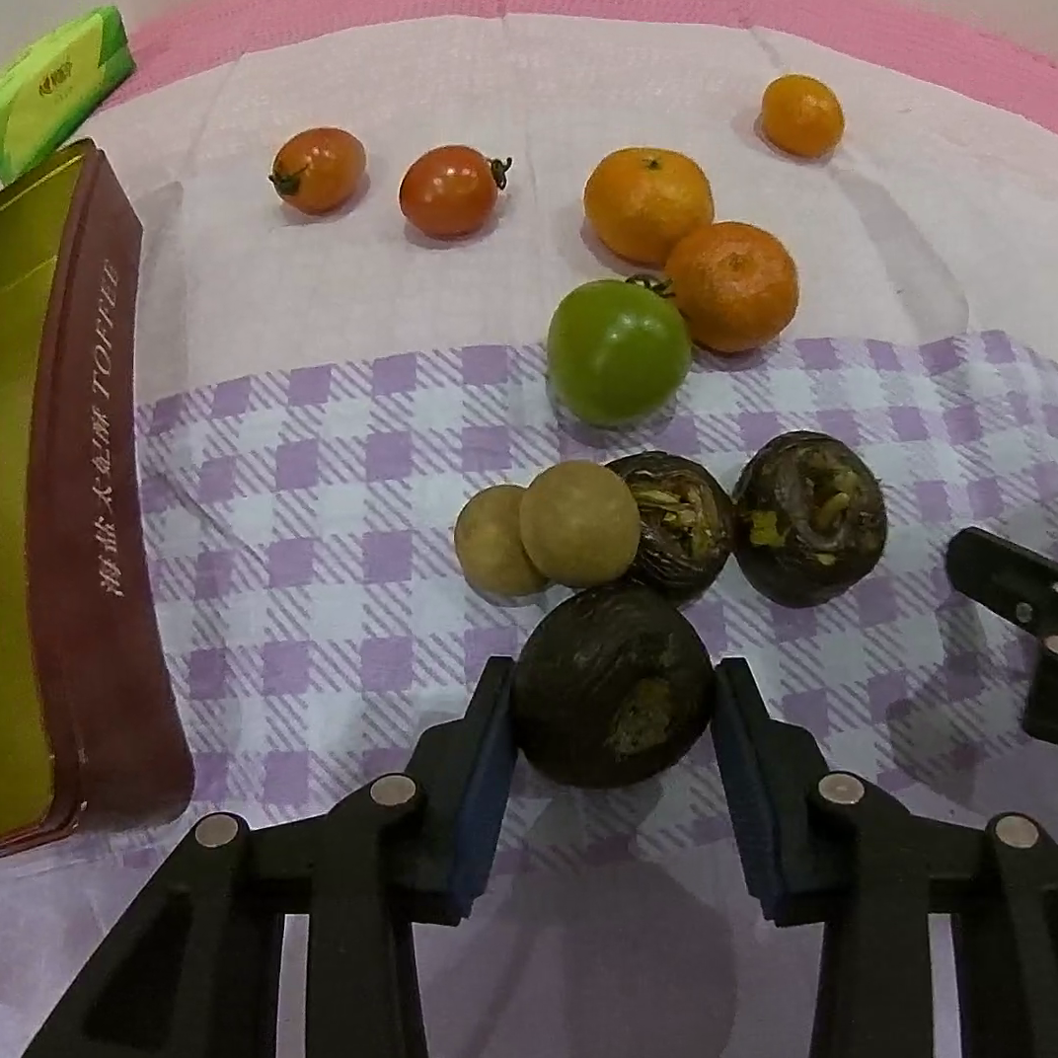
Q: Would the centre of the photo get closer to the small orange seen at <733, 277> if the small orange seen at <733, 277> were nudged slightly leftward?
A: Yes.
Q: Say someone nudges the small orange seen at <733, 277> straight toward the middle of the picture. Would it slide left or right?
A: Left.
